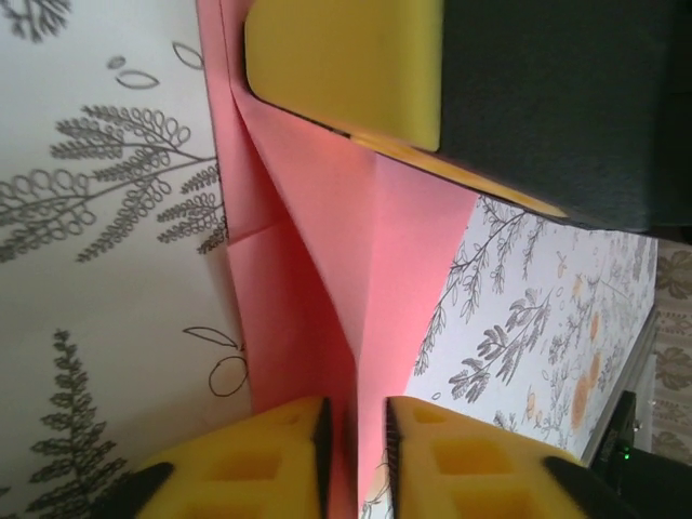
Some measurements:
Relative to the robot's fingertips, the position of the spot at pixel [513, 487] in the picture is lower.
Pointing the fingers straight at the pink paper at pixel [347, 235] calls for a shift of 0.2 centimetres to the left and 3.4 centimetres up.
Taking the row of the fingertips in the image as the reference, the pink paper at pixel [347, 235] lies above it.
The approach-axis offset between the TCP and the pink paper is 2.2 centimetres.
